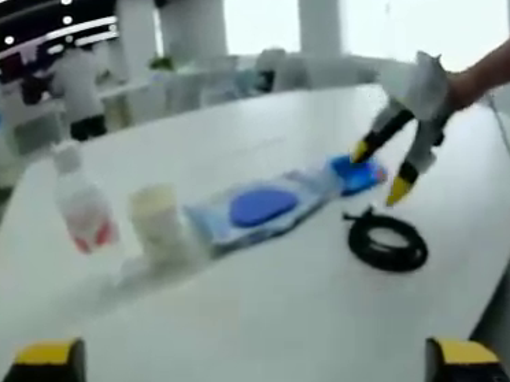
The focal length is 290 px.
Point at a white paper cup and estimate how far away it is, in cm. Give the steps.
Location: (155, 221)
Opposite edges: (134, 230), (180, 219)
Size in the image = √((180 - 134)² + (230 - 219)²) = 47 px
Actual size ≈ 5.6 cm
Depth = focal length × actual size / size in the image = 290 × 5.6 / 47 = 34.6 cm
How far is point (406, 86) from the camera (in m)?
0.272
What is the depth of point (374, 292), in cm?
29.3
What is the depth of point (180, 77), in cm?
154.7
